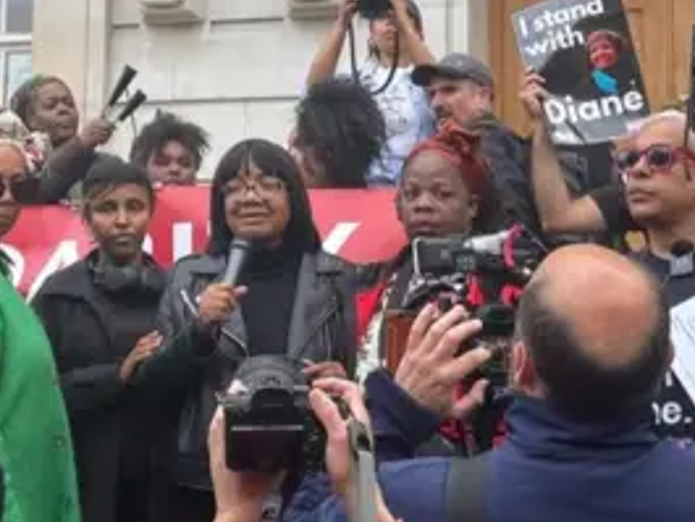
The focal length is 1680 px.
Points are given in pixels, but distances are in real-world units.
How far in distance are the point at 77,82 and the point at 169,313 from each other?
15.3 ft

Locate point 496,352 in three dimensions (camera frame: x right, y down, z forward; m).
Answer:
(0.27, 0.17, 3.09)

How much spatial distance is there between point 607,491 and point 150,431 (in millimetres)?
2178

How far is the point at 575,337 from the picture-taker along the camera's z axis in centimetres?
255

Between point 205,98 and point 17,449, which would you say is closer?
point 17,449

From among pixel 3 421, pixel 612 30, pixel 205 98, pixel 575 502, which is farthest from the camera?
pixel 205 98

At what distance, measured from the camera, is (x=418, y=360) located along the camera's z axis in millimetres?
2829

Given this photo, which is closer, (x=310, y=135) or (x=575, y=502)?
(x=575, y=502)

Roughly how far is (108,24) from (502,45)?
2.08 metres

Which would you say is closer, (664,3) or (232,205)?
(232,205)

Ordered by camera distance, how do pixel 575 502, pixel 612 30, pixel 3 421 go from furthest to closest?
pixel 612 30
pixel 3 421
pixel 575 502

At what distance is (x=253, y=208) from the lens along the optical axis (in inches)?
177

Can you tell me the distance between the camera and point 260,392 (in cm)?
231

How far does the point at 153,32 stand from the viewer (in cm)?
882

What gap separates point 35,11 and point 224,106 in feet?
4.11

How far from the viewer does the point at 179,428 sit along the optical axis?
4336mm

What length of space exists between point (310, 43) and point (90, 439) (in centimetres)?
432

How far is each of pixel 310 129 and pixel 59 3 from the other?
137 inches

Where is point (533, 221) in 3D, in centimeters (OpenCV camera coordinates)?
(52, -11, 481)

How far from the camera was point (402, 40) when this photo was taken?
604cm

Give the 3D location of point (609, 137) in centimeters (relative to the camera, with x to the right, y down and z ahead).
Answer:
(77, -36, 504)

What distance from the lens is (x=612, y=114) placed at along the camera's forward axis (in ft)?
16.8

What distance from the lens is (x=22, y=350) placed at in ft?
13.6
